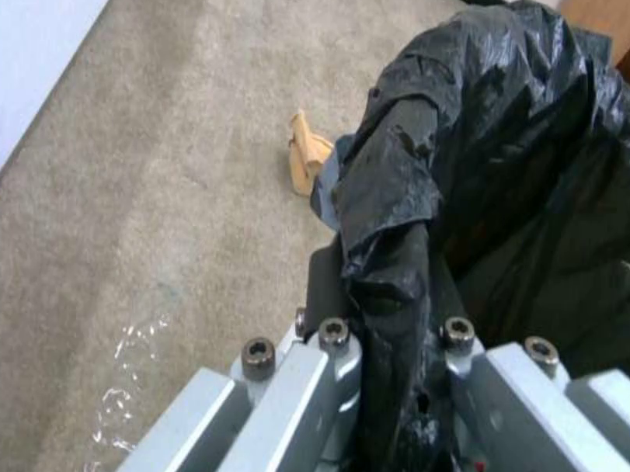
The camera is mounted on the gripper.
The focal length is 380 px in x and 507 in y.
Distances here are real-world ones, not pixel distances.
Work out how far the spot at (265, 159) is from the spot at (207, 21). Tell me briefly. I'd say 27.1 cm.
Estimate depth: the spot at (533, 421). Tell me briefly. Its depth is about 6.6 cm.
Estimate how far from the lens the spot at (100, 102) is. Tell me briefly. About 56.8 cm from the camera.
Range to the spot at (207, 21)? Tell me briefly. It's 73.0 cm away.
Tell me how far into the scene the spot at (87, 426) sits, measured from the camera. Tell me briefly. 38.2 cm.
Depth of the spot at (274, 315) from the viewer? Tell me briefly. Around 49.5 cm.
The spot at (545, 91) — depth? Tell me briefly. Approximately 14.9 cm.
